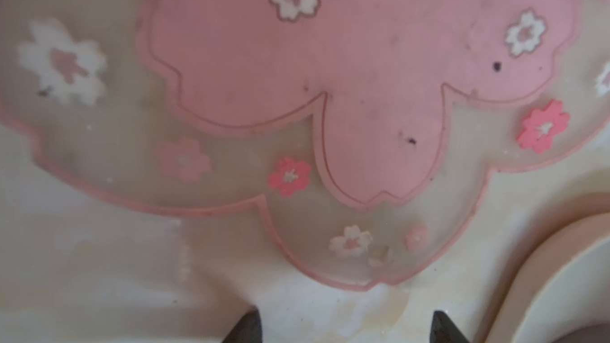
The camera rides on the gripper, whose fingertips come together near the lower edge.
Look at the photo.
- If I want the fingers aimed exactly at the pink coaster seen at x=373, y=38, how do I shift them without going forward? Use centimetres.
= right 0.6 / up 7.9
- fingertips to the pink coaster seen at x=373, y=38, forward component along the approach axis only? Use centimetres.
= 1.2
